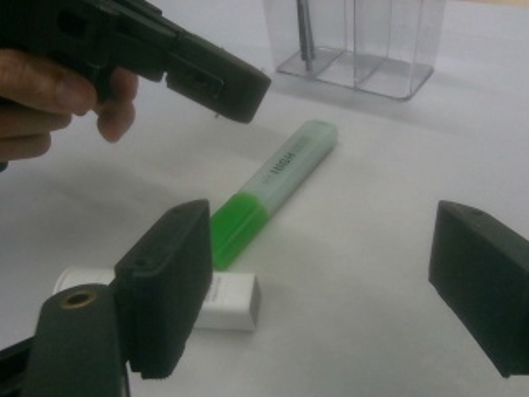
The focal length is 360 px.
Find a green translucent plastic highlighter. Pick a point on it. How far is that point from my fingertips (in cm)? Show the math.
Where the fingertips would meet: pixel (317, 219), depth: about 11.2 cm
Green translucent plastic highlighter: pixel (242, 217), depth: about 18.9 cm
Forward = object depth - fingertip depth = 18.9 - 11.2 = 7.7 cm
Right of the fingertips: about -3.3 cm
Down from the fingertips: about 0.3 cm
Total distance = sqrt(forward^2 + right^2 + down^2) = sqrt(7.7^2 + (-3.3)^2 + 0.3^2) = 8.4 cm
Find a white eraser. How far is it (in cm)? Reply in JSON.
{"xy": [228, 310], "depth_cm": 14.7}
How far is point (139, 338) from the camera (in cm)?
6.7
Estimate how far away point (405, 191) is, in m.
0.205
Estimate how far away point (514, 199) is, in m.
0.192
